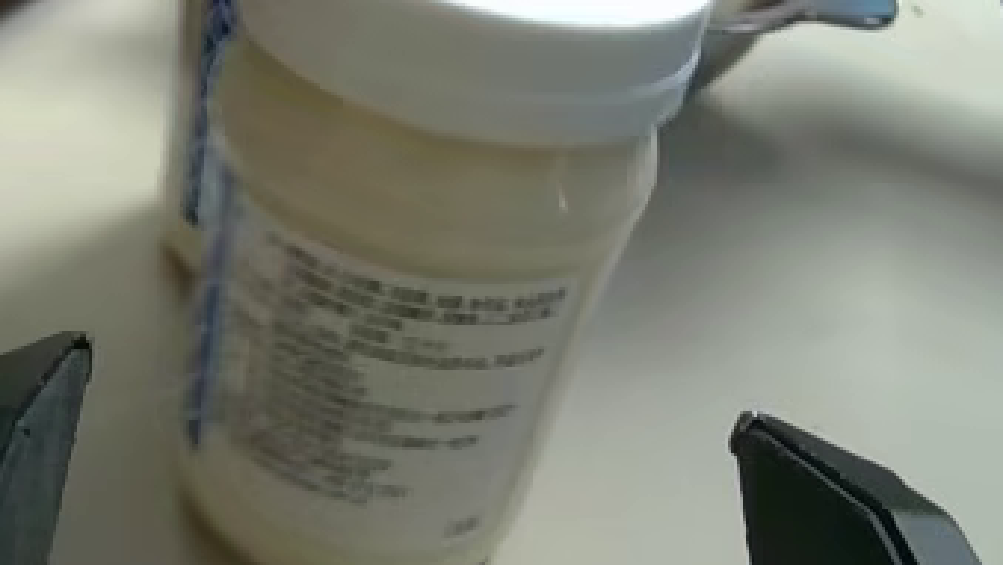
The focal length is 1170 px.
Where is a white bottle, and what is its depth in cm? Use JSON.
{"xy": [465, 51], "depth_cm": 13.4}
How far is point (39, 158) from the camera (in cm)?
27.2
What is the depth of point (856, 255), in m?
0.307
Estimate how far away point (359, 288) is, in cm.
15.2
